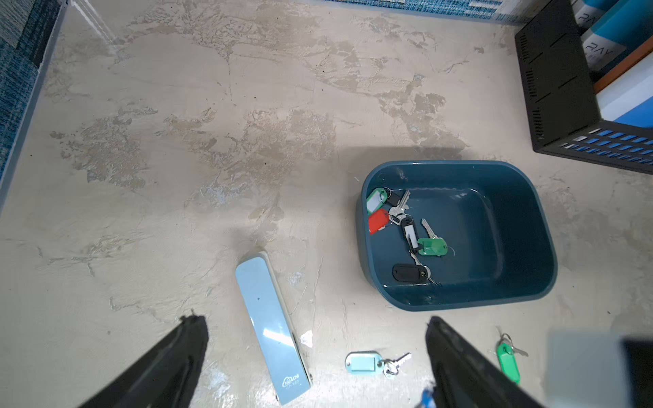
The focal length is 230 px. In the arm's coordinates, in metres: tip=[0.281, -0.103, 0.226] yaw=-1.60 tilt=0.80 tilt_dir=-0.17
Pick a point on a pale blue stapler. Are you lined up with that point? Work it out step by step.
Pale blue stapler: pixel (272, 324)
Where the gripper would land if lowered straight down: (292, 294)
Error right in the image ≈ -0.022 m
Error up in the image ≈ -0.023 m
Image right, in the arm's axes = (cos(yaw), sin(yaw)) = (cos(-1.60), sin(-1.60)) = (-0.029, -1.000)
Image up, in the arm's axes = (-sin(yaw), cos(yaw)) = (1.000, -0.029)
Move = error right × image right + error up × image up = -0.022 × (-0.029, -1.000) + (-0.023) × (1.000, -0.029) = (-0.022, 0.023) m
Goal = tip + move = (0.281, -0.103) + (-0.022, 0.023) = (0.259, -0.080) m
Distance to move = √((-0.022)² + 0.023²) = 0.032 m
Lined up (within 0.02 m)? 0.032 ≥ 0.02, so no
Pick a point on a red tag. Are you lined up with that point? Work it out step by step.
Red tag: pixel (379, 221)
Where the gripper would land if lowered straight down: (292, 294)
Error right in the image ≈ 0.119 m
Error up in the image ≈ 0.091 m
Image right, in the arm's axes = (cos(yaw), sin(yaw)) = (cos(-1.60), sin(-1.60)) = (-0.029, -1.000)
Image up, in the arm's axes = (-sin(yaw), cos(yaw)) = (1.000, -0.029)
Move = error right × image right + error up × image up = 0.119 × (-0.029, -1.000) + 0.091 × (1.000, -0.029) = (0.088, -0.122) m
Goal = tip + move = (0.281, -0.103) + (0.088, -0.122) = (0.369, -0.225) m
Distance to move = √(0.088² + (-0.122)²) = 0.150 m
Lined up (within 0.02 m)? 0.150 ≥ 0.02, so no
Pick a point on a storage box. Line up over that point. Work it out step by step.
Storage box: pixel (495, 225)
Where the gripper would land if lowered straight down: (292, 294)
Error right in the image ≈ 0.308 m
Error up in the image ≈ 0.089 m
Image right, in the arm's axes = (cos(yaw), sin(yaw)) = (cos(-1.60), sin(-1.60)) = (-0.029, -1.000)
Image up, in the arm's axes = (-sin(yaw), cos(yaw)) = (1.000, -0.029)
Move = error right × image right + error up × image up = 0.308 × (-0.029, -1.000) + 0.089 × (1.000, -0.029) = (0.080, -0.311) m
Goal = tip + move = (0.281, -0.103) + (0.080, -0.311) = (0.361, -0.414) m
Distance to move = √(0.080² + (-0.311)²) = 0.321 m
Lined up before the move (within 0.02 m)? 0.321 ≥ 0.02, so no
